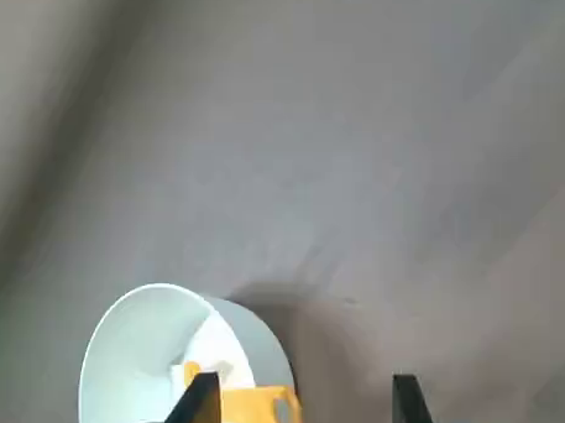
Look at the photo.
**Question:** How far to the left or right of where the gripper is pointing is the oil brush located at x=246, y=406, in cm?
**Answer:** 2.7 centimeters to the left

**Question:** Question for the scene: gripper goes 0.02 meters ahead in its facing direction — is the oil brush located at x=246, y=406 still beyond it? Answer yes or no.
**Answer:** yes

